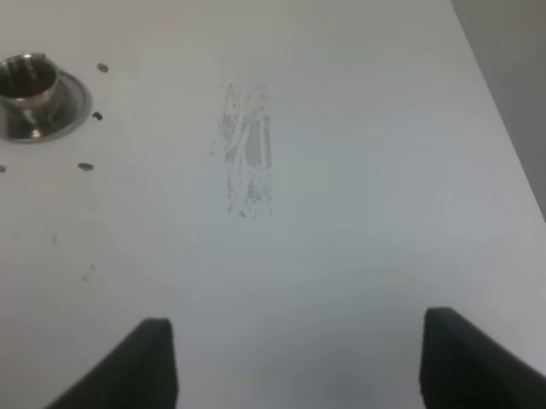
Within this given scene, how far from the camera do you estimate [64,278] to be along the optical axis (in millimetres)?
381

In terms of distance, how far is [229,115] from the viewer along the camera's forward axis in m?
0.50

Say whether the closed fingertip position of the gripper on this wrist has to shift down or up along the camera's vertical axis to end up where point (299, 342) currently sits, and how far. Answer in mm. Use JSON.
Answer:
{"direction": "down", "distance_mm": 67}

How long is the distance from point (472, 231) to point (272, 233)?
170mm

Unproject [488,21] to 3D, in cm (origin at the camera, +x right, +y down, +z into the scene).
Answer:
(24.9, -21.5, 61.1)

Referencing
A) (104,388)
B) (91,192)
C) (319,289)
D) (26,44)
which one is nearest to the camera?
(104,388)

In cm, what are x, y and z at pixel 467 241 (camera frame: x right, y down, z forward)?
(16.1, 3.0, 43.7)

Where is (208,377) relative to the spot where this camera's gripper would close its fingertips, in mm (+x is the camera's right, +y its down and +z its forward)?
(-47, 85, 228)

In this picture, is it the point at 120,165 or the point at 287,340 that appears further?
the point at 120,165

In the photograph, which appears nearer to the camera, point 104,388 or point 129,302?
point 104,388

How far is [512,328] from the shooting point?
0.39 metres

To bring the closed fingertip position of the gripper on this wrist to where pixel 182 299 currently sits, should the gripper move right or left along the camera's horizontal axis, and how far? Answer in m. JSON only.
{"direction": "left", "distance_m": 0.070}

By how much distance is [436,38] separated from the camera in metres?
0.60

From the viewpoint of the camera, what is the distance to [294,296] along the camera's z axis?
1.284 feet

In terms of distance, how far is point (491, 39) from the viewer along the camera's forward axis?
602 mm

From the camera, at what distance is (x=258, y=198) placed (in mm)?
443

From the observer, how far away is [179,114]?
0.49 m

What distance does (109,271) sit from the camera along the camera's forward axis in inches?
15.26

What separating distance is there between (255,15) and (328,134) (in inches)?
7.66

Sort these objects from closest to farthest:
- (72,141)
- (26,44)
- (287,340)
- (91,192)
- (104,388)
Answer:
(104,388) < (287,340) < (91,192) < (72,141) < (26,44)

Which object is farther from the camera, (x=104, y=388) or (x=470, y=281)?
(x=470, y=281)

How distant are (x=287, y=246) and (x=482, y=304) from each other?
0.16 meters

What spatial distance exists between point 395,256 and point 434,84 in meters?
0.23

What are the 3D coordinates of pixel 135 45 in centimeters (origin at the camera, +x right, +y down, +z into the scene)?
(-14.5, -16.7, 54.6)

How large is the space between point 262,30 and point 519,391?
55.2 centimetres

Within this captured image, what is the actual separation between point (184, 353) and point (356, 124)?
274 millimetres

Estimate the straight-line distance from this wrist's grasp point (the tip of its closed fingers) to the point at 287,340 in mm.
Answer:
258
